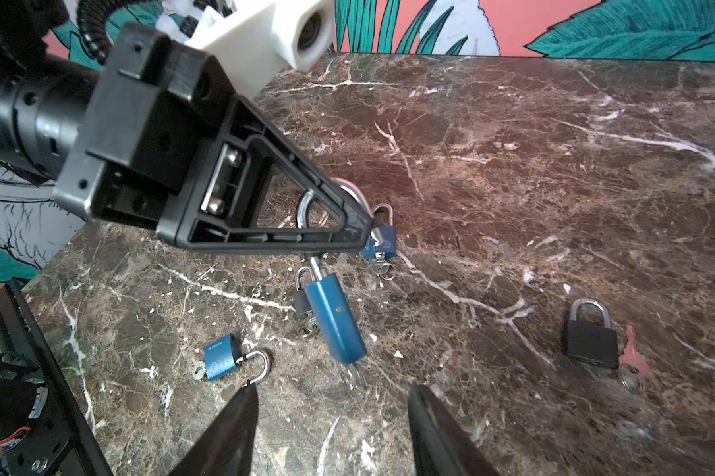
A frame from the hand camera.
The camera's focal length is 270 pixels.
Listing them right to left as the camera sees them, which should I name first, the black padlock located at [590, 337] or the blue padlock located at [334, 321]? the black padlock
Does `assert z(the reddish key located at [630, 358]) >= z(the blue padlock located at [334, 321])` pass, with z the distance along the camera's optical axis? yes
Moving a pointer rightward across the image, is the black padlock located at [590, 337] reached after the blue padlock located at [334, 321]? yes
